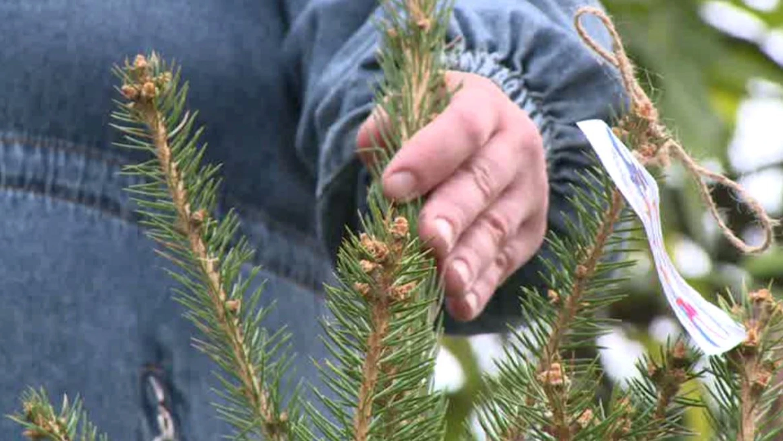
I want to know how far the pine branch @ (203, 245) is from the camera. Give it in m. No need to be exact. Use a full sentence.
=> Measured from the camera, the pine branch @ (203, 245) is 0.88 m away.
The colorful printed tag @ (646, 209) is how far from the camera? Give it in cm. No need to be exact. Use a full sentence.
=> Seen from the camera, the colorful printed tag @ (646, 209) lies at a depth of 84 cm.
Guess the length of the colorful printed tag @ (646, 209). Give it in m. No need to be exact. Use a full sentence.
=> A ruler laid along the colorful printed tag @ (646, 209) would read about 0.10 m.
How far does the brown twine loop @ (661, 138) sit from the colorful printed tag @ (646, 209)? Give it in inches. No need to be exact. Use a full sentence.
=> The estimated distance from the brown twine loop @ (661, 138) to the colorful printed tag @ (646, 209) is 3 in.
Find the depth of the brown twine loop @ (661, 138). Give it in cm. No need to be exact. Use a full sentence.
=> The brown twine loop @ (661, 138) lies at roughly 89 cm from the camera.
